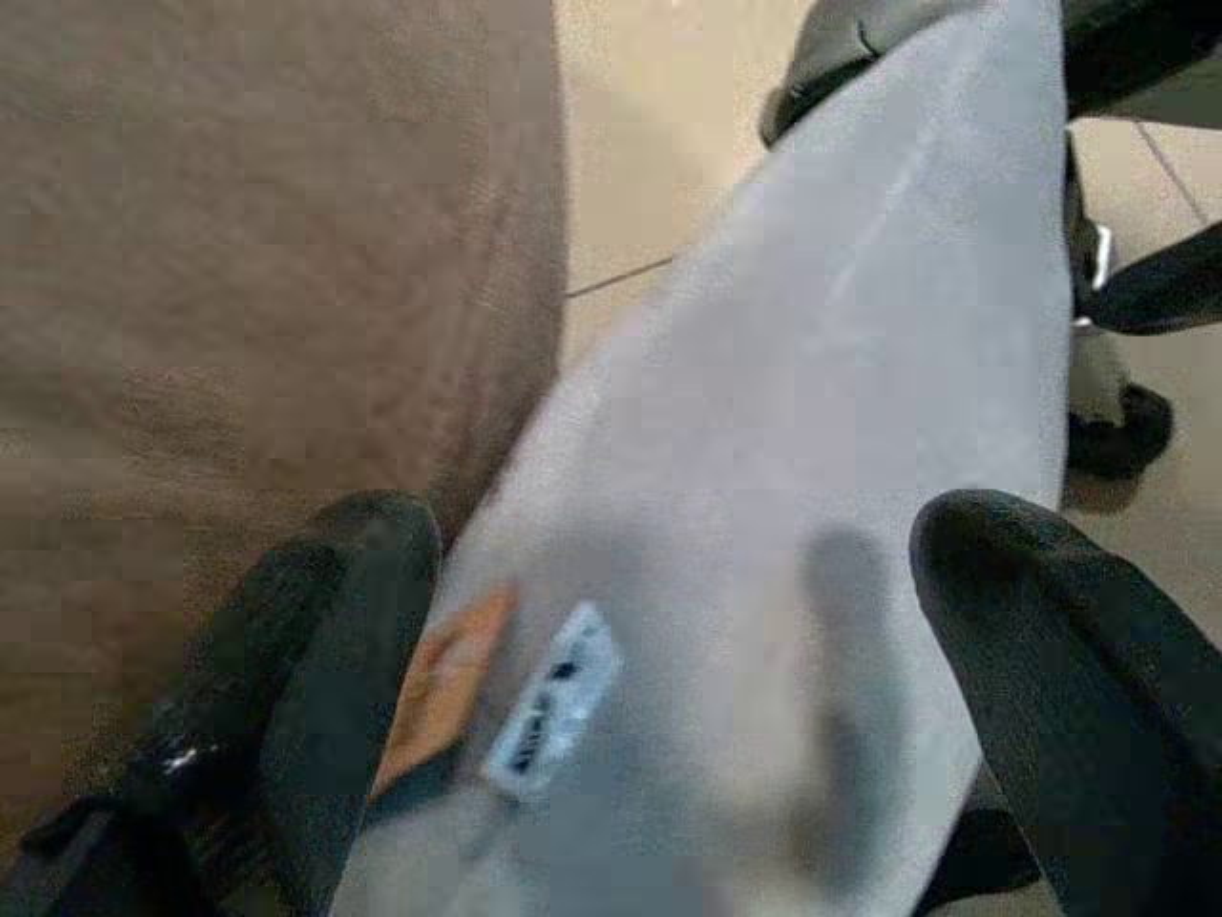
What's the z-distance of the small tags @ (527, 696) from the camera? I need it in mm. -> 110
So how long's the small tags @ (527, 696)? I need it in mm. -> 28
